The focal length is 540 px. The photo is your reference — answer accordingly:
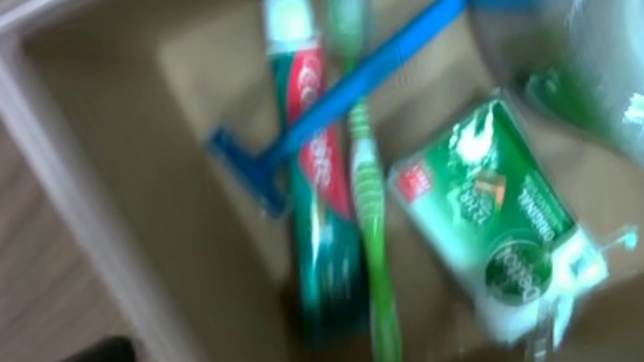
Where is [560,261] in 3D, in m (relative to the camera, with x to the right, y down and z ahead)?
(0.095, 0.032, 0.205)

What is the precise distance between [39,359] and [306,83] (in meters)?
0.18

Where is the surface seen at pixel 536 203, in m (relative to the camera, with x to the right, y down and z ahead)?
(0.084, 0.009, 0.203)

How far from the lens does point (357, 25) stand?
211 mm

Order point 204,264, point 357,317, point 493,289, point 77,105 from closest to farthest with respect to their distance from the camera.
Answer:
point 77,105 → point 204,264 → point 493,289 → point 357,317

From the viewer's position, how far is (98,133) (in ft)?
0.53

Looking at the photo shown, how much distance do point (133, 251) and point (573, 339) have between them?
0.570 ft

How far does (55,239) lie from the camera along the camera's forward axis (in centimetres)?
25.8

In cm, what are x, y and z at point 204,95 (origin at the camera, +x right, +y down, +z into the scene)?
(-4.9, -3.6, 23.8)

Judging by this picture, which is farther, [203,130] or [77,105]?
[203,130]

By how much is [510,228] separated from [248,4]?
139 mm

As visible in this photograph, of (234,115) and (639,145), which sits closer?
(639,145)

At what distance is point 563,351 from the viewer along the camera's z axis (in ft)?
0.69

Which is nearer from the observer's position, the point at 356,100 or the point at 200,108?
the point at 356,100

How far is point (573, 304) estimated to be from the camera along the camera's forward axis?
0.684 ft

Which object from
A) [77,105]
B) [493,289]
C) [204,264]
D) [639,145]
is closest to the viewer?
[639,145]

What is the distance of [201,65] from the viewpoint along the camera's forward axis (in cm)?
23.5

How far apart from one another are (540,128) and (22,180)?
0.23 meters

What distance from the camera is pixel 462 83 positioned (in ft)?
0.74

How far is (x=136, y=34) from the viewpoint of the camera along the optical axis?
0.648 feet

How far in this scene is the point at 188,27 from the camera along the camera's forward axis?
227 mm

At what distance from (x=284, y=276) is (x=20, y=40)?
146 mm

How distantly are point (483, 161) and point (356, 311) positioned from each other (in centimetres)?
8.5
